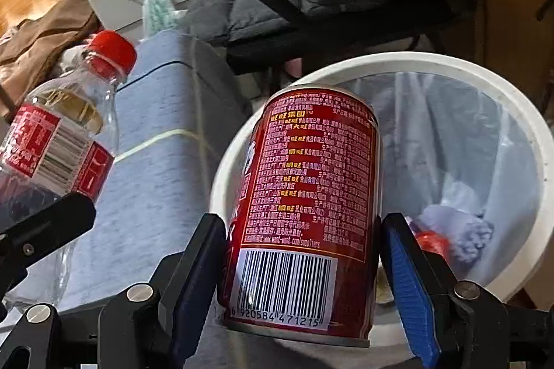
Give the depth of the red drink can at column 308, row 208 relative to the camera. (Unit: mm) 101 millimetres
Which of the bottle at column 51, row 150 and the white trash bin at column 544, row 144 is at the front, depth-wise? the bottle
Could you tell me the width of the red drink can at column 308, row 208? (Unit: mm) 47 millimetres
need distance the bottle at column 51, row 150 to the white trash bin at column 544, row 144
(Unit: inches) 10.9 inches
